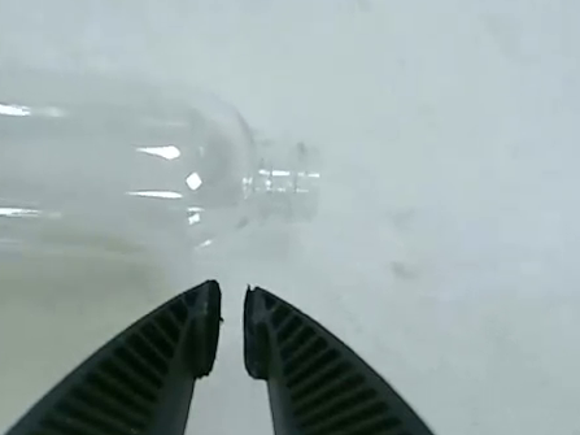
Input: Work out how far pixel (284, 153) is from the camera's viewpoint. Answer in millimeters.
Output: Its depth is about 162 mm.
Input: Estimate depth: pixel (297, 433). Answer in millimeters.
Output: It's about 91 mm away.
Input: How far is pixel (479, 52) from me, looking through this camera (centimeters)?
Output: I'd estimate 16 cm.
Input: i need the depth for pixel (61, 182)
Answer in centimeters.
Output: Depth: 16 cm.
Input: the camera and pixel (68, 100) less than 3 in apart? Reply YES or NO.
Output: NO.
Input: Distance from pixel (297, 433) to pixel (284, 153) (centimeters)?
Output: About 9 cm.
